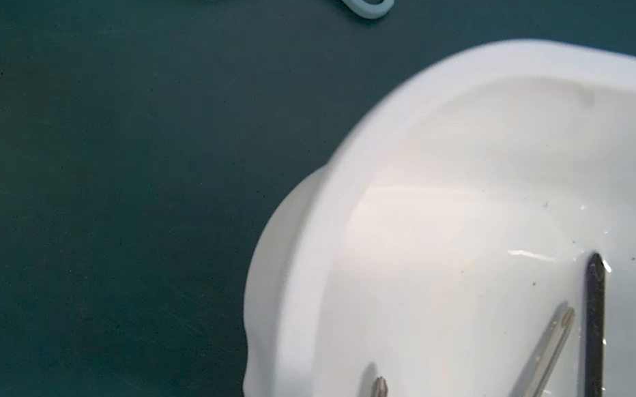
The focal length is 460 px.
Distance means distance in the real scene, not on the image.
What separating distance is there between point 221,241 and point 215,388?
51 millimetres

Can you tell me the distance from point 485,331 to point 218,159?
116 mm

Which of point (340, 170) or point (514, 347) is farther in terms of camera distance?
point (514, 347)

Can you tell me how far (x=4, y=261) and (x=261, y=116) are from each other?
0.108m

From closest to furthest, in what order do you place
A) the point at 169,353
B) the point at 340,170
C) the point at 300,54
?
1. the point at 340,170
2. the point at 169,353
3. the point at 300,54

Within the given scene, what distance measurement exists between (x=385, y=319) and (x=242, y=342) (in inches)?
2.16

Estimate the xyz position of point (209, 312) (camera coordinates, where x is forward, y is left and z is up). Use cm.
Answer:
(16.8, 4.1, -4.0)

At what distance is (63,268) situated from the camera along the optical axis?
0.517 feet

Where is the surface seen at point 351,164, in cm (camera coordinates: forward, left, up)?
(7.9, -0.5, 0.5)

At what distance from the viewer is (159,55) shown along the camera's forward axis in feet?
0.601

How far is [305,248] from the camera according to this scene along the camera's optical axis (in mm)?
75

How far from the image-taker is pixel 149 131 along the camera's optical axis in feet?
0.577

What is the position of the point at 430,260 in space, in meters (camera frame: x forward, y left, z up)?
(0.156, -0.037, -0.020)

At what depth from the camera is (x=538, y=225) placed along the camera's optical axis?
0.165 m

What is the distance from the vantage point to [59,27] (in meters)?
0.174

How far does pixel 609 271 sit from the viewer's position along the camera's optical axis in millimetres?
174

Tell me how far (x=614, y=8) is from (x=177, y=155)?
0.774 feet

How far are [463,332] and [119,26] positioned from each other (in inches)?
6.72

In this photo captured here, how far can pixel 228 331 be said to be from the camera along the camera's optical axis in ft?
0.553

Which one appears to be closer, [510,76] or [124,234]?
[510,76]

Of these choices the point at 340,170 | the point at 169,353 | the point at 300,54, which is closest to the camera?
the point at 340,170

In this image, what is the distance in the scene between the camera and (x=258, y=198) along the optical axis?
0.182m
